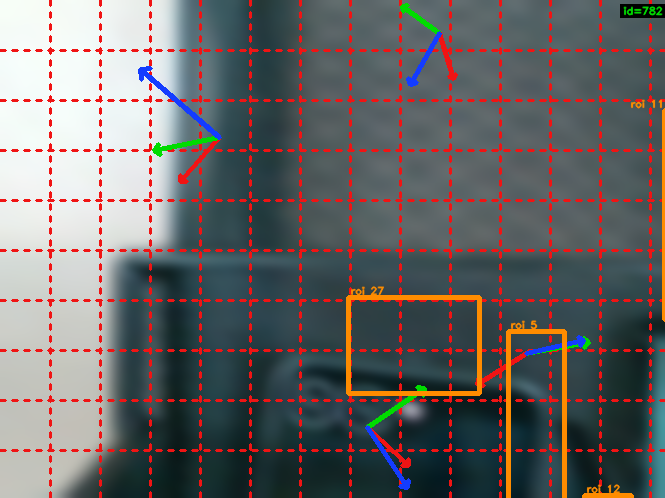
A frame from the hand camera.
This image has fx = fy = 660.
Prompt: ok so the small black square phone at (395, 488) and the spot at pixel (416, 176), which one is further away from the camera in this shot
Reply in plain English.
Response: The spot at pixel (416, 176) sits farther back.

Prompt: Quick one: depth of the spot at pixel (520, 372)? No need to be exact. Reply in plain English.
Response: About 18cm.

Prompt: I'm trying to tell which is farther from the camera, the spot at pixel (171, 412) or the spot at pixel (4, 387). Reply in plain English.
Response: The spot at pixel (4, 387) is the farther one.

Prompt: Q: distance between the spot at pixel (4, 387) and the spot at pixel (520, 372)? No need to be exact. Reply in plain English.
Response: About 26cm apart.

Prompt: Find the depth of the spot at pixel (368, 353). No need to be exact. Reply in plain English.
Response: The camera is 18cm from the spot at pixel (368, 353).

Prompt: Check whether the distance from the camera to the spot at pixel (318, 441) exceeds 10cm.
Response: yep

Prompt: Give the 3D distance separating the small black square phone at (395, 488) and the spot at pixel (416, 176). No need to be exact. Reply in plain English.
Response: 17cm or so.

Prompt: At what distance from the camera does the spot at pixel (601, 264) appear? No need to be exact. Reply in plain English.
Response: It's roughly 16cm from the lens.

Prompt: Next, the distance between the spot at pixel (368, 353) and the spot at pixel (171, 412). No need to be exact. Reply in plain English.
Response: It's about 6cm.

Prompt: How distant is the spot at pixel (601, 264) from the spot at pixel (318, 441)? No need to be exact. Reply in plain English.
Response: About 9cm, straight-line.

